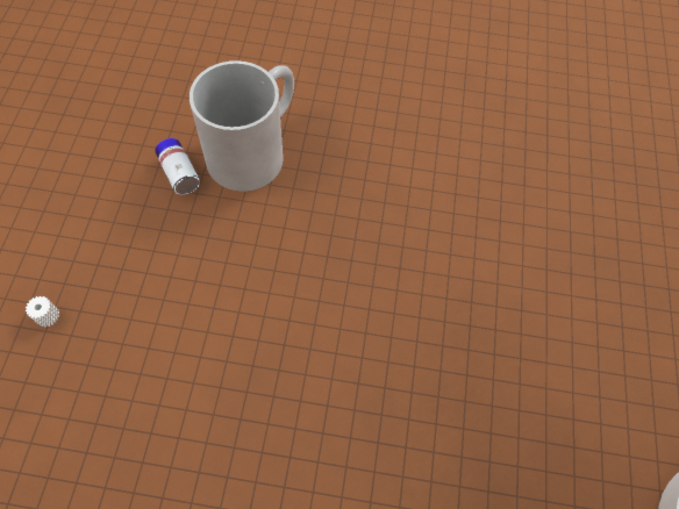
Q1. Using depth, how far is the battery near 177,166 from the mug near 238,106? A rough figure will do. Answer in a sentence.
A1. I'd say 85 mm.

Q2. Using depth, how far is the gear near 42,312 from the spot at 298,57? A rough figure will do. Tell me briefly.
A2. Somewhere around 373 mm.

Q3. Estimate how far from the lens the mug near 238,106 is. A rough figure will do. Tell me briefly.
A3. Roughly 597 mm from the viewpoint.

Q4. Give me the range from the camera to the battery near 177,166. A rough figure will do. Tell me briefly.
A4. About 577 mm from the camera.

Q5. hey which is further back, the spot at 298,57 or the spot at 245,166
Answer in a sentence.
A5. That's the spot at 298,57.

